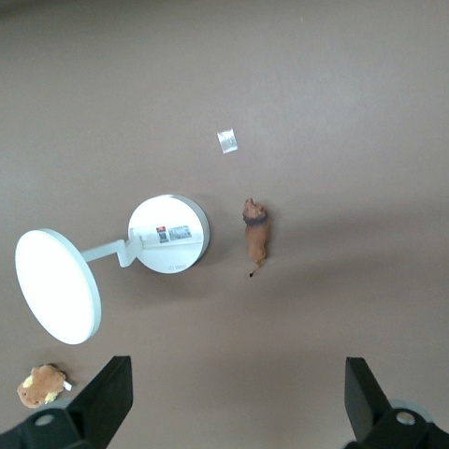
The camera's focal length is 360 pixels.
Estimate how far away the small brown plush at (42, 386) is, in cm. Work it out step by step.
Actual span ≈ 6.4 cm
Edge pixels: (33, 369), (50, 401)
Span in the image = √((50 - 33)² + (401 - 369)²) = 36 px
Distance = focal length · actual span / span in the image = 360 · 6.4 / 36 = 64.0 cm
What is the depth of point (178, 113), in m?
0.539
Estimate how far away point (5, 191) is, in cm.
59.6
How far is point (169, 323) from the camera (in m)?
0.603
